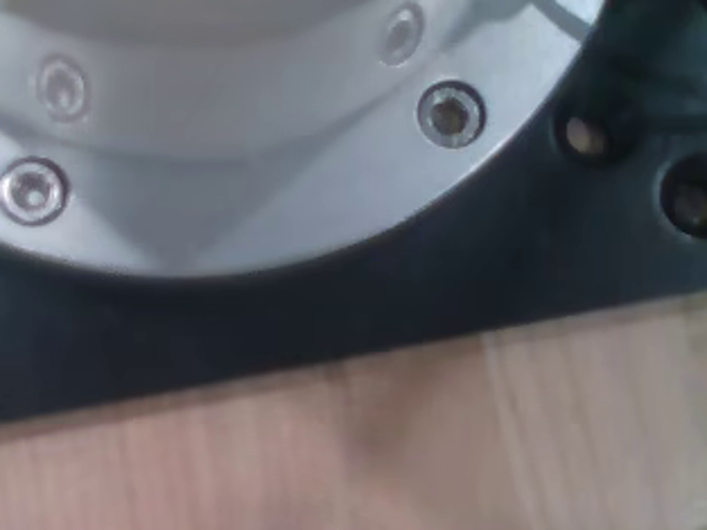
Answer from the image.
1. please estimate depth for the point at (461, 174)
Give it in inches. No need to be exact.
7 inches
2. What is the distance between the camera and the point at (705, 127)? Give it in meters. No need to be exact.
0.19 meters
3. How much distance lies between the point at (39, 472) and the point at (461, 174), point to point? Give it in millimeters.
67 millimeters
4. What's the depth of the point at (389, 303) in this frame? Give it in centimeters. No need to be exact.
18 centimeters
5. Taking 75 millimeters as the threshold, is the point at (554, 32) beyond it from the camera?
Yes
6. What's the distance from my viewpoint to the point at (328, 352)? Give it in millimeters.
181 millimeters
